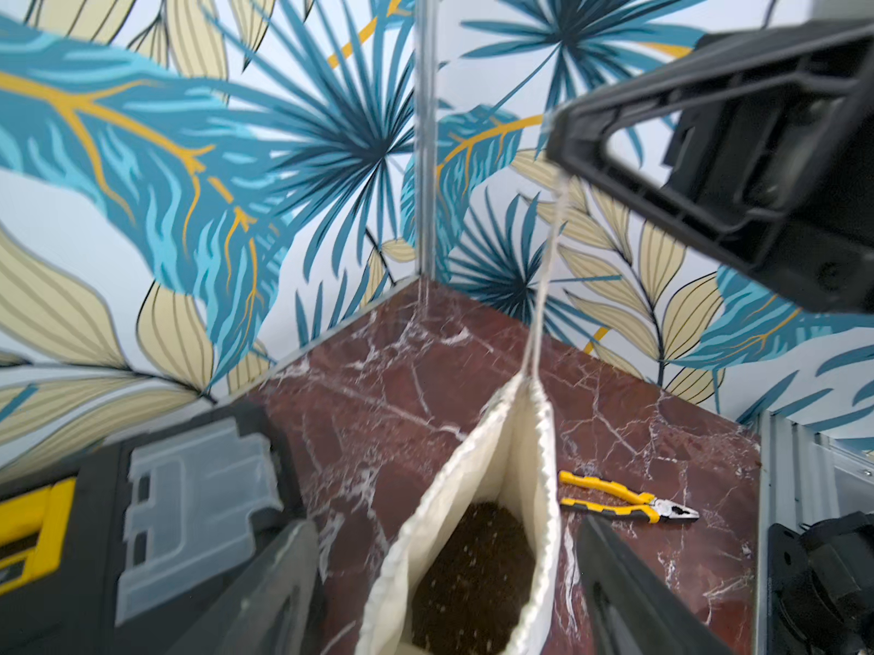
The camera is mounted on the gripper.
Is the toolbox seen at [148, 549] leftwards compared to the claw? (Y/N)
Y
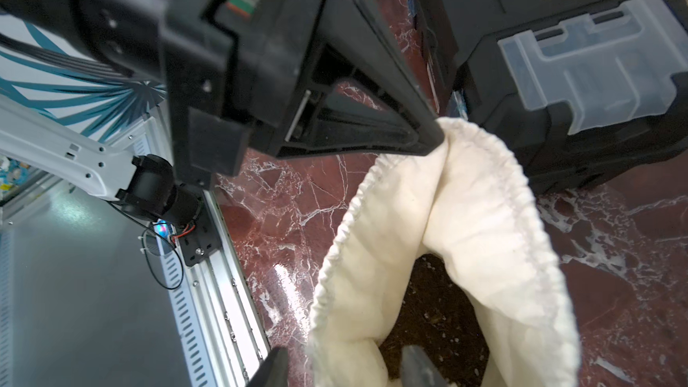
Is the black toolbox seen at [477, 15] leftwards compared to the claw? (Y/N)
N
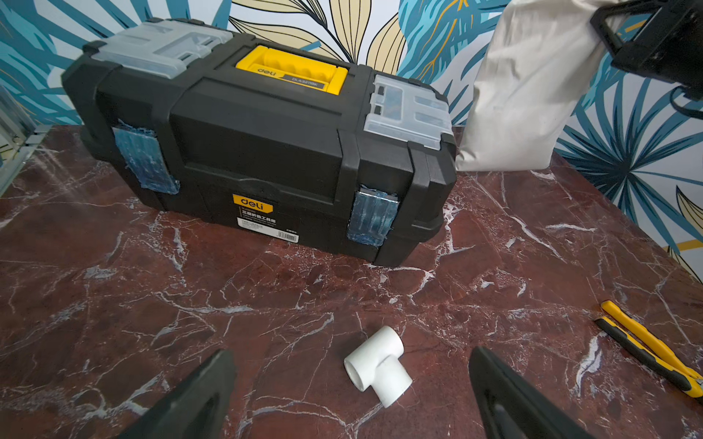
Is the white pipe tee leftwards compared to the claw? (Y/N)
N
